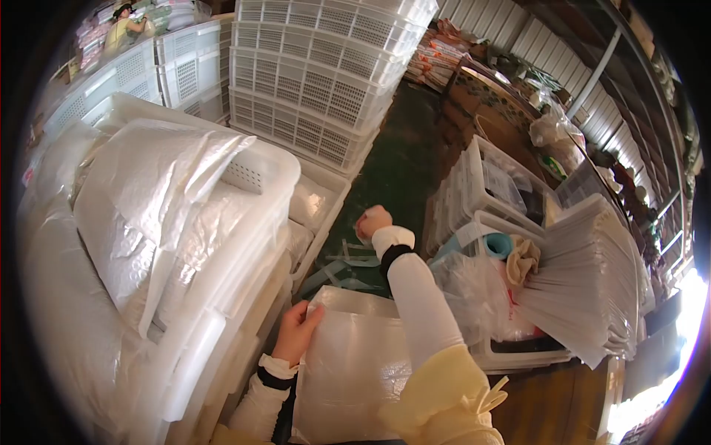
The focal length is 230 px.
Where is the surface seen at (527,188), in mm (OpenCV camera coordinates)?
(662, -158, 737)

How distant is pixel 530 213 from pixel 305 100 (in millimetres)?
923

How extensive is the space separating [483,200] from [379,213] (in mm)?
392

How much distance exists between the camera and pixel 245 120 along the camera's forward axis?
757mm

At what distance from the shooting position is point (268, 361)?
0.919ft

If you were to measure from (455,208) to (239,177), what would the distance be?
76.6 centimetres

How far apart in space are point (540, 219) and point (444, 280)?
0.620 meters

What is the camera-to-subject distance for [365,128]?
0.677 meters

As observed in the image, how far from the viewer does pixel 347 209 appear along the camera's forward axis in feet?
3.888

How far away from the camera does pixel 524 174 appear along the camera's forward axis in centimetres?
80.4

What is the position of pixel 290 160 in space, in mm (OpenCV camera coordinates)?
(-66, -60, 193)

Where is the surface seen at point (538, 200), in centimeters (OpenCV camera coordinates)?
(71.9, -10.9, 73.1)

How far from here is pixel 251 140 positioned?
170 millimetres

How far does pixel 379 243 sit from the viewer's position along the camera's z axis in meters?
0.403

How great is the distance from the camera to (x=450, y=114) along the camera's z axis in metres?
1.699

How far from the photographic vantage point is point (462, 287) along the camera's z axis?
1.341 feet
